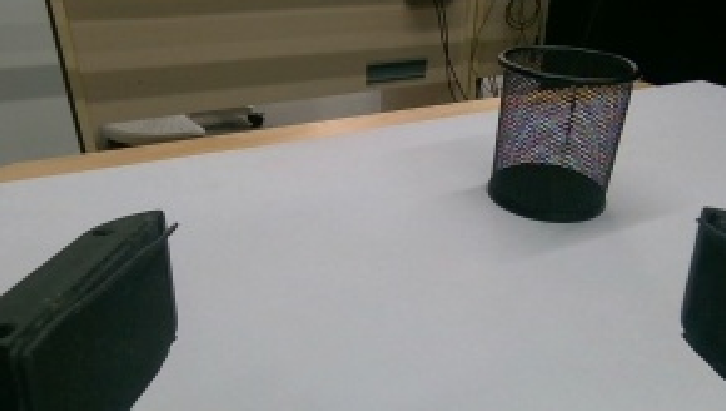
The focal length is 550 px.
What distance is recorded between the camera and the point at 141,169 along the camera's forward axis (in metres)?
0.43

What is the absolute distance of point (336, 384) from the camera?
233 millimetres

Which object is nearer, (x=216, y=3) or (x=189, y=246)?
(x=189, y=246)

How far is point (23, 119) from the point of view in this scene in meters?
1.27

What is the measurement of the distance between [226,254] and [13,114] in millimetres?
1212

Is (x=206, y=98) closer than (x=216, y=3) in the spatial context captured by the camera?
No

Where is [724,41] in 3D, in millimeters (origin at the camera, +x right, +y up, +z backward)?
(938, 425, -1382)

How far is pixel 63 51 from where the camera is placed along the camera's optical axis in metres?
1.27

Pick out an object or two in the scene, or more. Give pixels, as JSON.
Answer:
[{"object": "black mesh cup", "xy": [564, 134]}]

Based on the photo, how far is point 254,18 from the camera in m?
1.43

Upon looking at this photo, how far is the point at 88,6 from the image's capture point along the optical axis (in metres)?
1.26

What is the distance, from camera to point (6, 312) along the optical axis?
0.06 m

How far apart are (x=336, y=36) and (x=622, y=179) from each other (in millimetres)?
1243

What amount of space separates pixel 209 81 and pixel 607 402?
1.40 metres

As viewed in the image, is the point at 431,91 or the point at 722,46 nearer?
the point at 722,46

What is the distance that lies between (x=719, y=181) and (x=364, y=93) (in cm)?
145.1

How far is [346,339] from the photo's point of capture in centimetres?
25.7

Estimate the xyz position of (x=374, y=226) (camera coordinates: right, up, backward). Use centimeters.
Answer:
(0.7, -1.4, -35.4)
